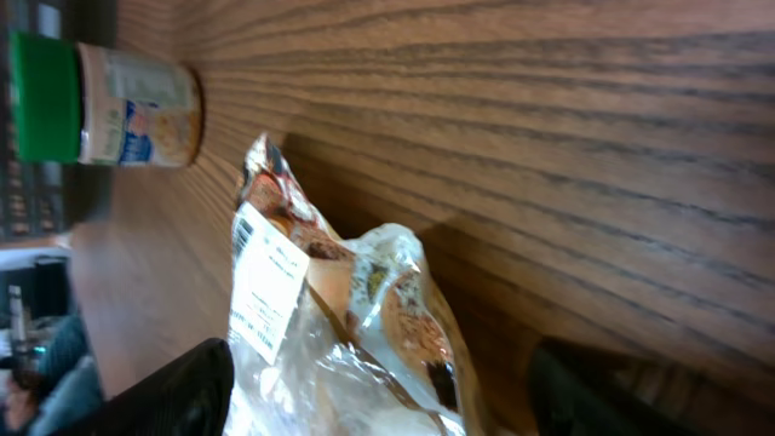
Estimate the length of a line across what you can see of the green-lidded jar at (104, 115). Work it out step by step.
Physical size ≈ 6.2 cm
Edge pixels: (103, 164), (107, 49)
Apparent size = sqrt((107 - 103)^2 + (164 - 49)^2) = 115 px
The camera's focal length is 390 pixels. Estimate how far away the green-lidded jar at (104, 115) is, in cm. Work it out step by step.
Depth = focal length * physical size / apparent size = 390 * 6.2 / 115 = 21.0 cm
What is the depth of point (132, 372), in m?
0.394
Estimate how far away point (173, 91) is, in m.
0.224
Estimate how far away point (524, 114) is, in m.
0.098
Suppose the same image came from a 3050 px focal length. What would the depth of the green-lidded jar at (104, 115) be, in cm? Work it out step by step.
Depth = focal length * physical size / apparent size = 3050 * 6.2 / 115 = 164.4 cm
